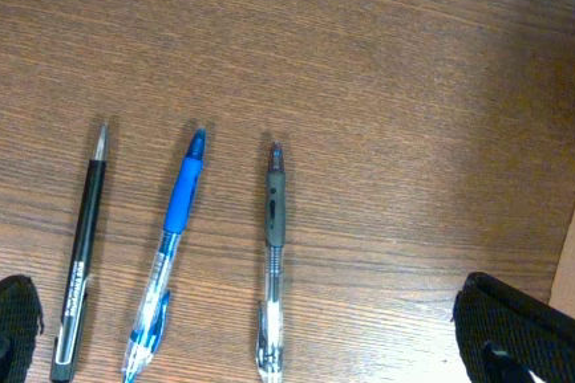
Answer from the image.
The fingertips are 5.7 in off the table.
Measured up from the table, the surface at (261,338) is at 0.0 in.
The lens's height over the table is 9.5 in.
